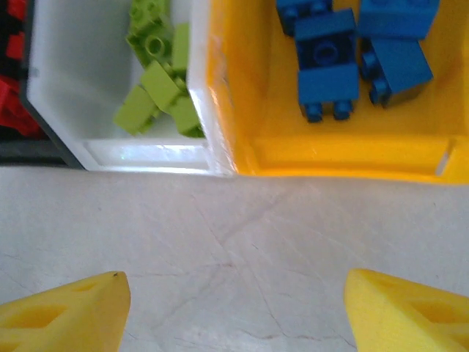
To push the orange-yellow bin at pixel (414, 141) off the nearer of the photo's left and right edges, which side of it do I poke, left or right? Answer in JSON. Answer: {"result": "left"}
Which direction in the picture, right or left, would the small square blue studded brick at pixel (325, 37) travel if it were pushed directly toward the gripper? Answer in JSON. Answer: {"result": "left"}
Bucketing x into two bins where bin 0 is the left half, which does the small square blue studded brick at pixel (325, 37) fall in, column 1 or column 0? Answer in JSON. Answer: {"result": "column 1"}
